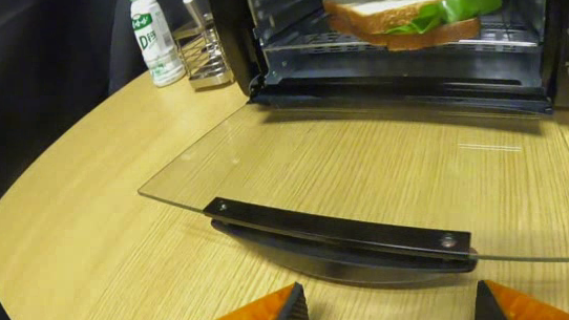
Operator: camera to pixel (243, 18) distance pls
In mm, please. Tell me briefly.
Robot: From the lens, pixel (243, 18) is about 261 millimetres away.
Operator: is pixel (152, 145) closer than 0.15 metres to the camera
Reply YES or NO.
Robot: NO
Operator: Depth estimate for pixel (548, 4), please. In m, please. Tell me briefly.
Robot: The camera sees pixel (548, 4) at a depth of 0.148 metres.
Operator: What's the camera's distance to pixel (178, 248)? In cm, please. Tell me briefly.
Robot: Relative to the camera, pixel (178, 248) sits at a depth of 22.5 centimetres.
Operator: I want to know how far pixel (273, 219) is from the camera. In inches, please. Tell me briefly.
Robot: From the viewpoint of this photo, pixel (273, 219) is 6.0 inches away.
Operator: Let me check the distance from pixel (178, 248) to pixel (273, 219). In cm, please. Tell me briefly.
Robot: Pixel (178, 248) and pixel (273, 219) are 10.9 centimetres apart.
